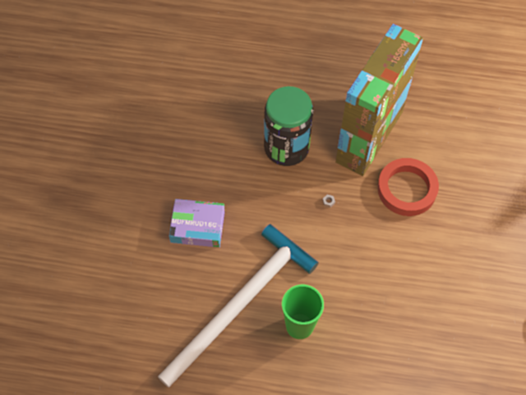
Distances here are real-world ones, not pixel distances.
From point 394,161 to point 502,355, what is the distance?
389 millimetres

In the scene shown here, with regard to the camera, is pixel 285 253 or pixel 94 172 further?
pixel 94 172

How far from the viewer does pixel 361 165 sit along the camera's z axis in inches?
59.43

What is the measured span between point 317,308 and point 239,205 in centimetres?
26.6

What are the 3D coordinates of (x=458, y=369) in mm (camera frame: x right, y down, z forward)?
(321, 283, 1373)

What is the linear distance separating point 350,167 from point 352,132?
4.44 inches

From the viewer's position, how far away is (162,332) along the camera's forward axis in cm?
139.9

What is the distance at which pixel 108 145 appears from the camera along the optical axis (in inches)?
61.63

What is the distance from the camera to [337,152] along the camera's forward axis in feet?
4.98

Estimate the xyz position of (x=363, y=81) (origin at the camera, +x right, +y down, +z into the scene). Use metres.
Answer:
(0.164, -0.188, 1.358)

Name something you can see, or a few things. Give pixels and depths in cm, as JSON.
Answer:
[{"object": "jar", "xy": [288, 126], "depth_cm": 142.5}, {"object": "hammer", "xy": [241, 299], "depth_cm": 139.9}]

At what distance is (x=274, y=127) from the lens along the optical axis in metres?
1.44

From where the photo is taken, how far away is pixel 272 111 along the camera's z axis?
142.8cm

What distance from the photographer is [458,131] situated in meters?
1.58

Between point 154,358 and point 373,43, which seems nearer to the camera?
point 154,358

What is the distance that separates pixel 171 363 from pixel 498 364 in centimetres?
53.8

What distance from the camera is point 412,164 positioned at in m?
1.52

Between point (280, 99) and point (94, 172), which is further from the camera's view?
point (94, 172)
